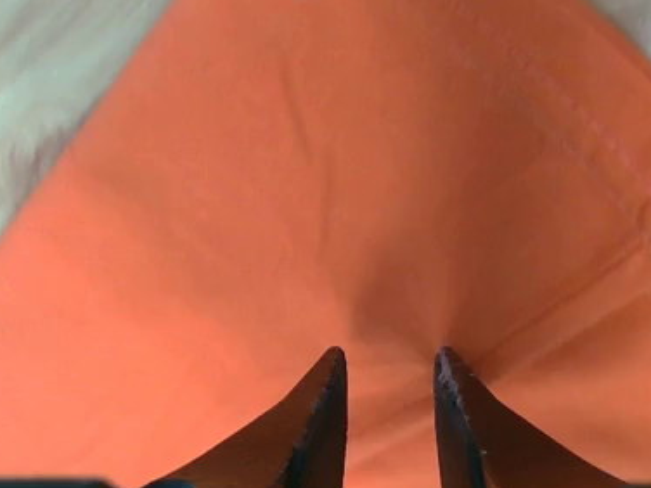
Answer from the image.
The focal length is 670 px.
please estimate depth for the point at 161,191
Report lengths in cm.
16.2
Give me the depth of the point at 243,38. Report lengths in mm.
136
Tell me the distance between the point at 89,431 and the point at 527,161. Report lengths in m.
0.161
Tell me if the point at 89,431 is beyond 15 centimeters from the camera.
yes
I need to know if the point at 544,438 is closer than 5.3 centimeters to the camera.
no
